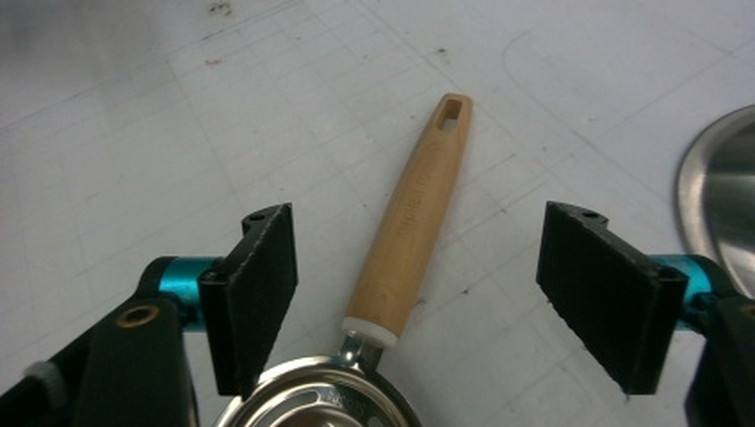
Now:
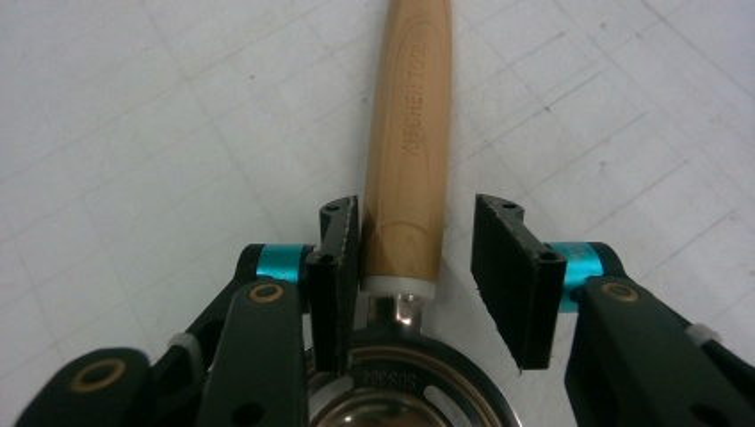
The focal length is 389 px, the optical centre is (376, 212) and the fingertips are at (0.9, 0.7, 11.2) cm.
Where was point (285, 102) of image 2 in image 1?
[305, 207]
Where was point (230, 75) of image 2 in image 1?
[265, 188]
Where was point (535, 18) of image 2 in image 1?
[492, 145]
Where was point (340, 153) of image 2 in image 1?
[344, 246]
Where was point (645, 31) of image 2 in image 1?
[576, 152]
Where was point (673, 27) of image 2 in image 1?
[598, 149]
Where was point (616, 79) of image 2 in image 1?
[557, 187]
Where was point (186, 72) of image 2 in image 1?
[233, 186]
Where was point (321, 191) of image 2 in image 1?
[328, 275]
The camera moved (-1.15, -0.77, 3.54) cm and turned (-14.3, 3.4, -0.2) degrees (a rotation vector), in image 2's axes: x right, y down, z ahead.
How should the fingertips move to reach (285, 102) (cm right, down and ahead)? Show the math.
In image 1: (305, 207)
Lens distortion: small
With the camera's turn undone = (305, 207) rotated by (14.3, -3.4, 0.2) degrees = (278, 106)
Parallax in x = 278 − 285 = -7 px, too small to triangulate
Depth by eye ≈ 12.9 cm
Right of the camera = (x − centre x) × depth ÷ focal length = (285 − 376) × 12.9 ÷ 389 = -3.0 cm
Down from the camera = (y − centre y) × depth ÷ focal length = (102 − 212) × 12.9 ÷ 389 = -3.6 cm
From the fingertips = (right, down, depth) − fingertips = (-3.0, -3.6, 12.9) − (0.9, 0.7, 11.2) = (-3.9, -4.3, 1.7) cm
If I closed now, would that point be between the fingertips? no
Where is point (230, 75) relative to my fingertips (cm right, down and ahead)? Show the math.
In image 1: (265, 188)
Lens distortion: small, but there's too little parallax to triangulate reliably
Depth by eye ≈ 13.4 cm
Right of the camera = (x − centre x) × depth ÷ focal length = (230 − 376) × 13.4 ÷ 389 = -5.0 cm
Down from the camera = (y − centre y) × depth ÷ focal length = (75 − 212) × 13.4 ÷ 389 = -4.7 cm
From the fingertips = (right, down, depth) − fingertips = (-5.0, -4.7, 13.4) − (0.9, 0.7, 11.2) = (-5.9, -5.4, 2.2) cm
If I closed now, would that point be between the fingertips? no
